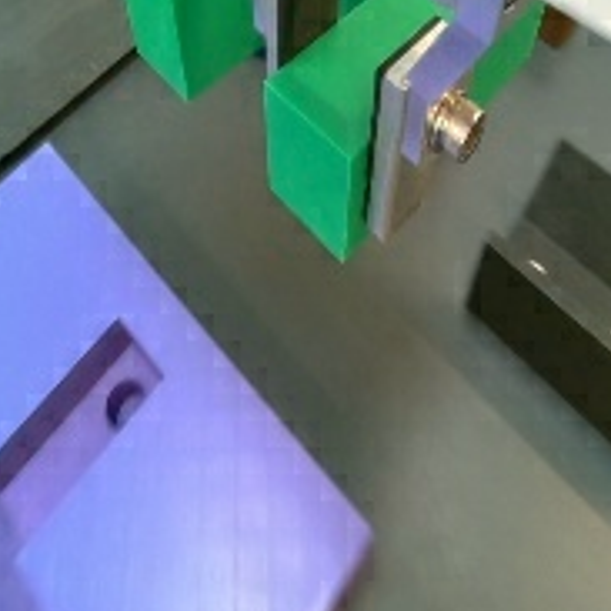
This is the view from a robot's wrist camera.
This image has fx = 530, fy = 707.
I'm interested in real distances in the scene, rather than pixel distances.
- range the spot at (121, 285) to the spot at (25, 569): 96 millimeters
- the spot at (449, 372) distance from lens: 283 millimeters
- the spot at (35, 559) distance from viewpoint: 205 millimeters
- the spot at (365, 378) z-depth: 284 millimeters
- the spot at (121, 285) distance from lens: 248 millimeters
- distance from camera to the spot at (539, 602): 240 millimeters
- range to the spot at (489, 285): 271 millimeters
- the spot at (25, 569) distance to camera: 204 millimeters
